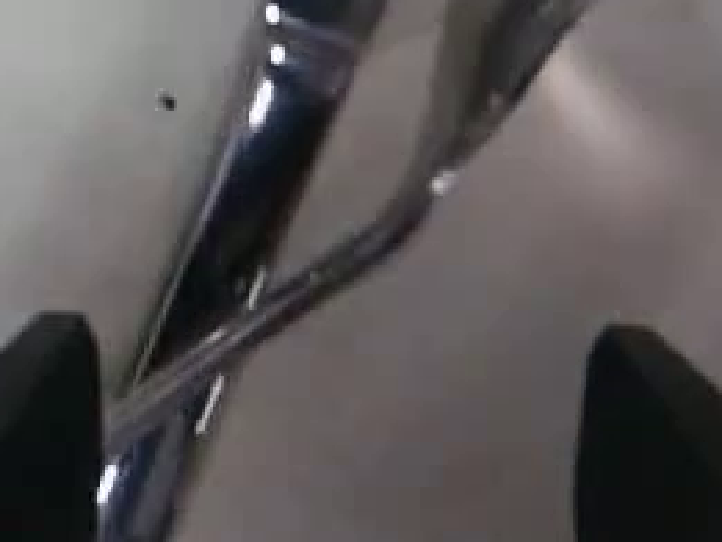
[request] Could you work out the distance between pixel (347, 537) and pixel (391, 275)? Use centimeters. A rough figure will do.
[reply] Approx. 3 cm.
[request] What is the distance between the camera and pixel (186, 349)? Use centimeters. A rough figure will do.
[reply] Approx. 15 cm.
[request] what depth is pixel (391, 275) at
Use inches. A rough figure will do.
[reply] Approx. 6 in.
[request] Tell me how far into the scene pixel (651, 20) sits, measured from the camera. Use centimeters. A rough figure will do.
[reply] Approx. 14 cm.
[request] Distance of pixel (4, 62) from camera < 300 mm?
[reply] Yes.
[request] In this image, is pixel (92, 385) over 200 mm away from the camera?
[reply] No.
